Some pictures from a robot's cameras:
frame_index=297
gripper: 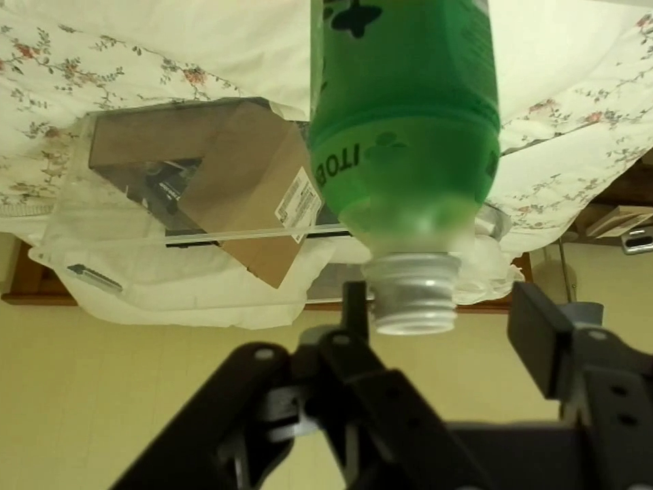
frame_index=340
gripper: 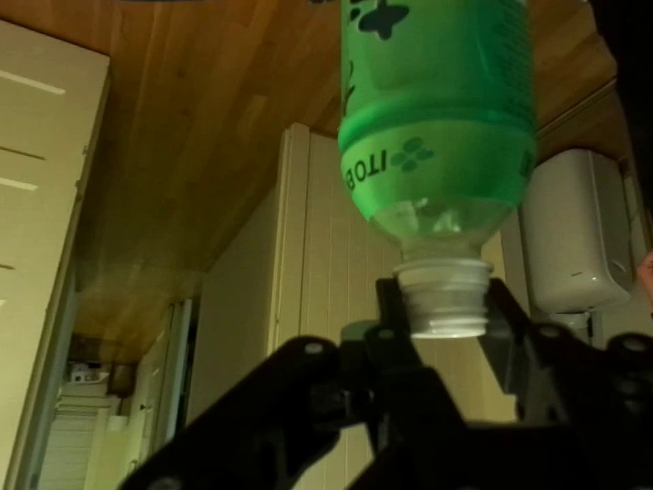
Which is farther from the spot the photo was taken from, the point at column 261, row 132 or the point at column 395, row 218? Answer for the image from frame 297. The point at column 261, row 132 is deeper.
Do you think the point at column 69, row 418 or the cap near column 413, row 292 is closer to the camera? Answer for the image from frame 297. The cap near column 413, row 292 sits closer.
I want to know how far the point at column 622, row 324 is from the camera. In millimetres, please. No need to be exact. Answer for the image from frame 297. The depth is 1918 millimetres.
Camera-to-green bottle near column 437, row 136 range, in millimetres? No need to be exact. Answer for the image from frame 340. About 139 millimetres from the camera.
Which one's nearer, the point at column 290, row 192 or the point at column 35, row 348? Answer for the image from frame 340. The point at column 35, row 348 is closer to the camera.
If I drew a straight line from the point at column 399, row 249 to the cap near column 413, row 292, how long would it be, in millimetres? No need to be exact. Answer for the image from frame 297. Best guess: 14 millimetres.
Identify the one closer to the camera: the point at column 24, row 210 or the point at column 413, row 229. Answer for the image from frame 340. The closer one is the point at column 413, row 229.
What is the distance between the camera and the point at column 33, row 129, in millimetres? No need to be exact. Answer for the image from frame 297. About 882 millimetres from the camera.
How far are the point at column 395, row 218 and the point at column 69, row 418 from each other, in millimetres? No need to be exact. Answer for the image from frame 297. 1506 millimetres
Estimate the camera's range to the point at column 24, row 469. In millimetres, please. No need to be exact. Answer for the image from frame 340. 1371 millimetres from the camera.
